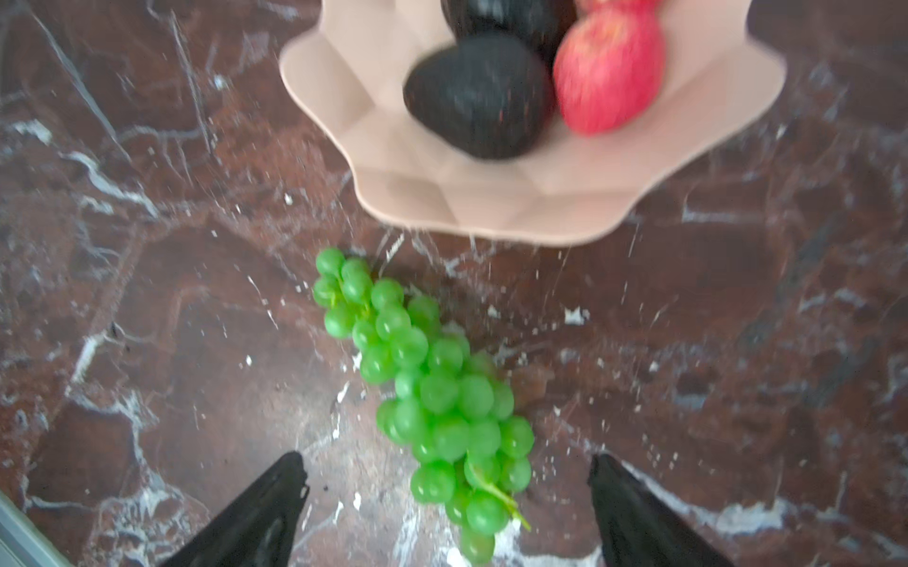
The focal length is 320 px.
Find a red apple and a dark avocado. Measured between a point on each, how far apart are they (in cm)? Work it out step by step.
Red apple: at (610, 60), depth: about 16.2 cm
Dark avocado: at (477, 91), depth: about 17.2 cm
Gap across the image: about 6.8 cm
Depth gap = 17.2 - 16.2 = 1.0 cm
Total distance = sqrt(gap across the image^2 + depth gap^2) = sqrt(6.8^2 + 1.0^2) = 6.9 cm
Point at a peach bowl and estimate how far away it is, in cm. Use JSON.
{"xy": [553, 197], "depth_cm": 18.0}
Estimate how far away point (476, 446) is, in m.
0.146
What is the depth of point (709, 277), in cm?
19.3
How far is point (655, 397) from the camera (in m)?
0.188
